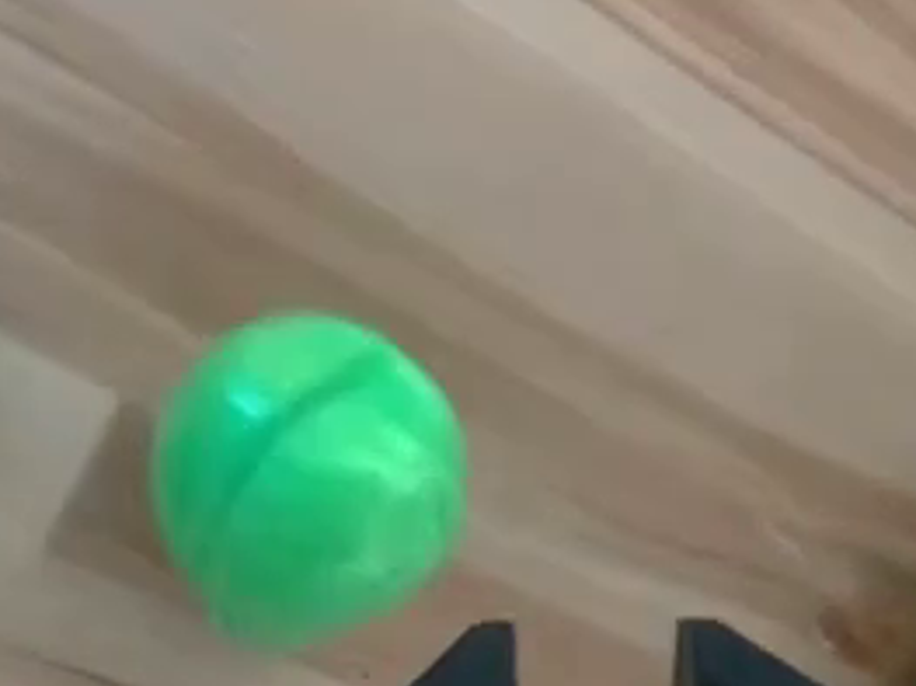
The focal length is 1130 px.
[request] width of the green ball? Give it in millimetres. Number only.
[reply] 49
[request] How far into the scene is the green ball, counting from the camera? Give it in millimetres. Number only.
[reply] 165
